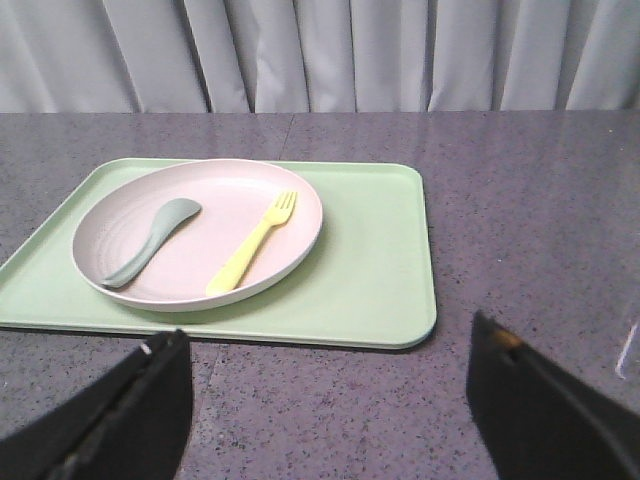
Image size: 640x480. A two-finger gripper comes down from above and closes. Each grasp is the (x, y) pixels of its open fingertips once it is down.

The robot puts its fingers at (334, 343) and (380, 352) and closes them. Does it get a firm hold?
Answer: No

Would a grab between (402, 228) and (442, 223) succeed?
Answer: Yes

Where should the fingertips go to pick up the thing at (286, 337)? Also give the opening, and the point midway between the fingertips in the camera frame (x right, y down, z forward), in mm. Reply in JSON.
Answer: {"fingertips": [[411, 246], [435, 248]], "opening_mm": 21, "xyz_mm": [98, 17, 454]}

